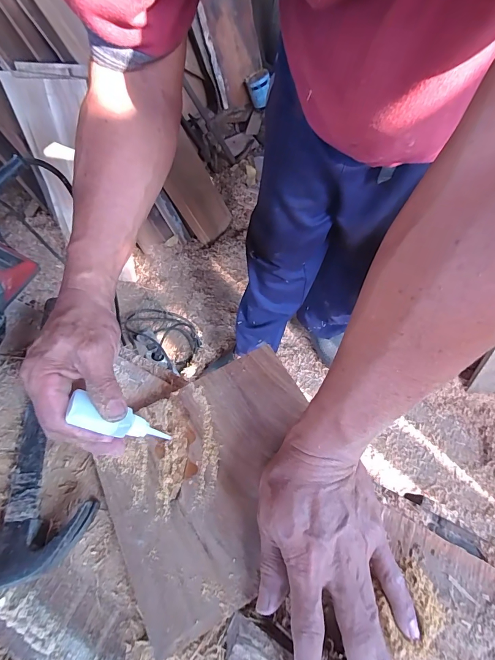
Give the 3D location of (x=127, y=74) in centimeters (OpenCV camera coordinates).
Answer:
(-10.7, -22.7, 30.2)

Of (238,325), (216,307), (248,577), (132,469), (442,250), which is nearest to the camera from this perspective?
(442,250)

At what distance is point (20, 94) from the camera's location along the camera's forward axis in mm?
851

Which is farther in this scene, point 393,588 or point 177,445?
point 177,445

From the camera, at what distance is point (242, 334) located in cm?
95.4

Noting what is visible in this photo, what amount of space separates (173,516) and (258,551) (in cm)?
7.5

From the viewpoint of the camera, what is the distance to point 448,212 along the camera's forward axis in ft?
0.497

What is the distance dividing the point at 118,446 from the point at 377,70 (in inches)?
13.94

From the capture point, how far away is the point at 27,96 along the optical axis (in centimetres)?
85.0

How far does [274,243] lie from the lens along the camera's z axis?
0.678m

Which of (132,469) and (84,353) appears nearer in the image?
(84,353)

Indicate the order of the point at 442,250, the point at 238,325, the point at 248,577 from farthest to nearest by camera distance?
the point at 238,325 → the point at 248,577 → the point at 442,250

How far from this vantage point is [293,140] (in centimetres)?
51.5

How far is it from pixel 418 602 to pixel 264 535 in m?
0.123

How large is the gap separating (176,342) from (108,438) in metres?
0.861

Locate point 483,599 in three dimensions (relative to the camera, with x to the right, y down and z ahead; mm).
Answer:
(178, 204, 261)

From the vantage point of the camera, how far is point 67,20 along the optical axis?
0.819m

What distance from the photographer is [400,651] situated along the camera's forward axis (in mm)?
243

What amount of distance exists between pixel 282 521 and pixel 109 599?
16.2cm

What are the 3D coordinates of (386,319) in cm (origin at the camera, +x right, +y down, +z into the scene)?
(7.5, -0.6, 18.4)

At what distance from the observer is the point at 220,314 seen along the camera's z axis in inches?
46.38

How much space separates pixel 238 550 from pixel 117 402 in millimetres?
152
